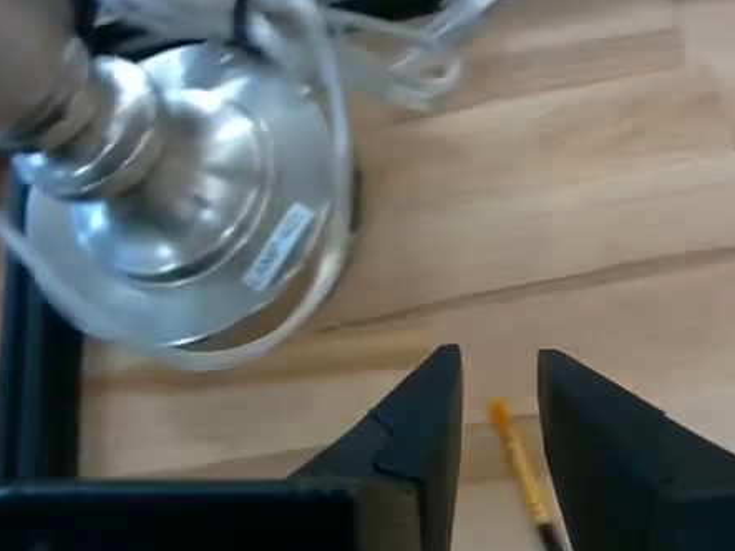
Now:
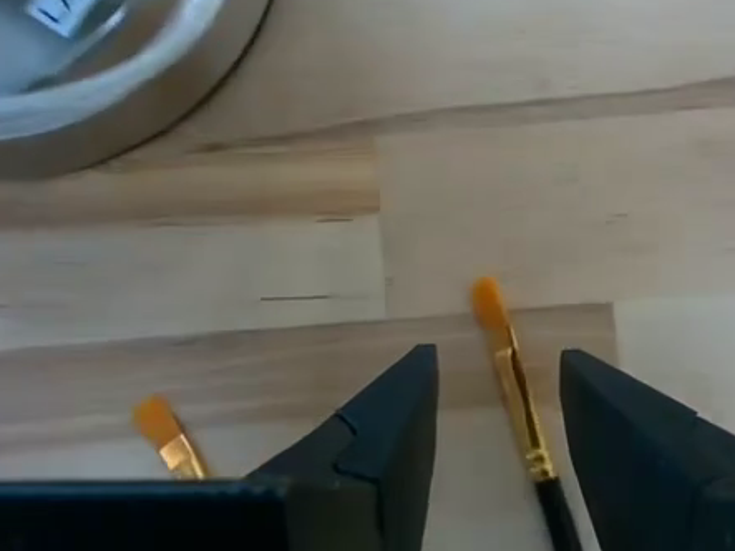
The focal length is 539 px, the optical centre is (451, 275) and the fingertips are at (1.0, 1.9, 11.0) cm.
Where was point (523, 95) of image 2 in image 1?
[519, 281]
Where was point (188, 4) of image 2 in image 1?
[325, 268]
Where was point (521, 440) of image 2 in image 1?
[525, 499]
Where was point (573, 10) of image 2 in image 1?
[546, 227]
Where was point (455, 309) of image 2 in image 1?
[480, 419]
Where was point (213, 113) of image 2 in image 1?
[327, 308]
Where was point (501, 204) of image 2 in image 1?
[505, 351]
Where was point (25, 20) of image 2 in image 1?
[240, 285]
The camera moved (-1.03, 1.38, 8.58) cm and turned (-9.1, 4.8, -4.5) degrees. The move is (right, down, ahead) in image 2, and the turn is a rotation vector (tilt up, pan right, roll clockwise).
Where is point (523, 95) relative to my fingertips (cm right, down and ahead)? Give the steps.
In image 1: (519, 281)
Lens distortion: small
With the camera's turn undone = (519, 281) rotated by (9.1, -4.8, 4.5) degrees = (477, 199)
Parallax in y = 199 − 95 = 104 px
Pixels from centre = 199 − 275 = -76 px
Depth = (focal length × move down − pixels from centre × move ahead) ÷ parallax = (539 × 1.38 − (-76) × 8.58) ÷ 104 = (743.82 − (-652.08)) ÷ 104 = 1395.9 ÷ 104 = 13.4 cm
Right of the camera = (x − centre x) × depth ÷ focal length = (523 − 451) × 13.4 ÷ 539 = 1.8 cm
Down from the camera = (y − centre y) × depth ÷ focal length = (95 − 275) × 13.4 ÷ 539 = -4.5 cm
Offset = (right, down, depth) − fingertips = (1.8, -4.5, 13.4) − (1.0, 1.9, 11.0) = (0.8, -6.4, 2.4) cm
Would the fingertips close on that exact spot? no
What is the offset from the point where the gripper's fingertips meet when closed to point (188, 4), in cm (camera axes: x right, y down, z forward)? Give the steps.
In image 1: (325, 268)
Lens distortion: small
With the camera's turn undone = (325, 268) rotated by (9.1, -4.8, 4.5) degrees = (278, 168)
Parallax in y = 168 − 4 = 164 px
Pixels from centre = 168 − 275 = -107 px
Depth = (focal length × move down − pixels from centre × move ahead) ÷ parallax = (539 × 1.38 − (-107) × 8.58) ÷ 164 = (743.82 − (-918.06)) ÷ 164 = 1661.88 ÷ 164 = 10.1 cm
Right of the camera = (x − centre x) × depth ÷ focal length = (188 − 451) × 10.1 ÷ 539 = -4.9 cm
Down from the camera = (y − centre y) × depth ÷ focal length = (4 − 275) × 10.1 ÷ 539 = -5.1 cm
Offset = (right, down, depth) − fingertips = (-4.9, -5.1, 10.1) − (1.0, 1.9, 11.0) = (-5.9, -7.0, -0.9) cm
Would the fingertips close on that exact spot? no
